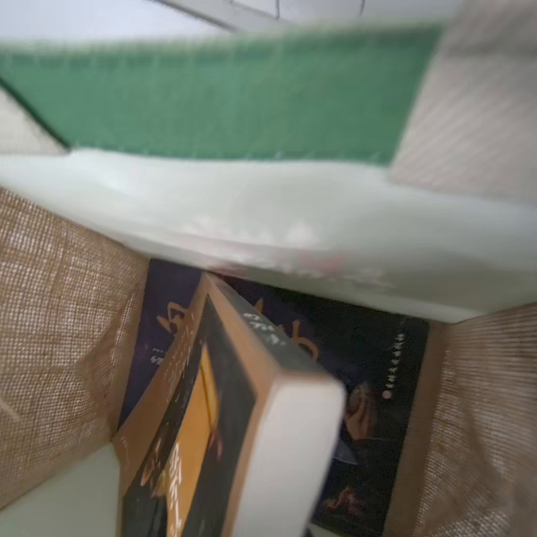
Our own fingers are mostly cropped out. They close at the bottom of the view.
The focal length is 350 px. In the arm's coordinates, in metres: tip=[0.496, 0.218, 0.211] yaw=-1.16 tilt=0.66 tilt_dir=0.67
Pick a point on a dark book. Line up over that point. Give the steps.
Dark book: at (371, 407)
Where the gripper would land: (219, 514)
Gap right in the picture ~ 0.073 m
Gap up in the picture ~ 0.016 m
Picture right, in the arm's axes = (cos(yaw), sin(yaw)) = (cos(-1.16), sin(-1.16)) = (0.399, -0.917)
Picture up, in the arm's axes = (-sin(yaw), cos(yaw)) = (0.917, 0.399)
Move = gap right * picture right + gap up * picture up = 0.073 * (0.399, -0.917) + 0.016 * (0.917, 0.399) = (0.044, -0.061) m
New position = tip + move = (0.496, 0.218) + (0.044, -0.061) = (0.540, 0.157) m
Distance to move = sqrt(0.044**2 + (-0.061)**2) = 0.075 m
Lined up already (within 0.02 m)? 0.075 >= 0.02, so no
